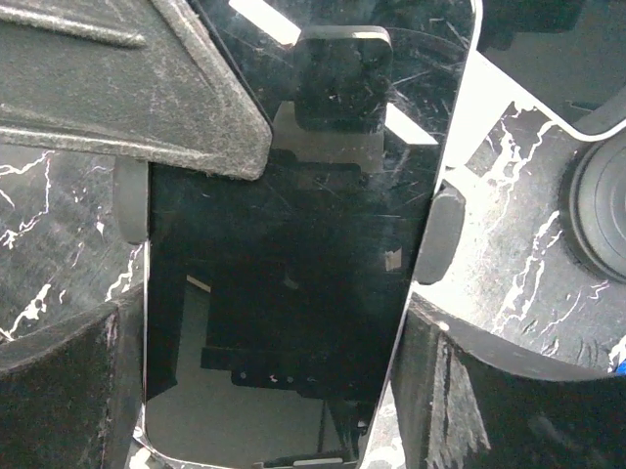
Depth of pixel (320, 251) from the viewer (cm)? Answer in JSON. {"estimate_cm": 10.0}
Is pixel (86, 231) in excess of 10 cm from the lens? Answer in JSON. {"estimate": true}
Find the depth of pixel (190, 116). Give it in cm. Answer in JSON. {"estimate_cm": 8.5}
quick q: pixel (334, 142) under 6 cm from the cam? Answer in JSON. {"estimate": false}
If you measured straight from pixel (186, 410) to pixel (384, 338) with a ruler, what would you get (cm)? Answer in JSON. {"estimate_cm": 5.8}
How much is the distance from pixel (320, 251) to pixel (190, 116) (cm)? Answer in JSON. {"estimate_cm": 4.1}
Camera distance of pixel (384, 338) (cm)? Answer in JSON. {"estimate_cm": 10.8}
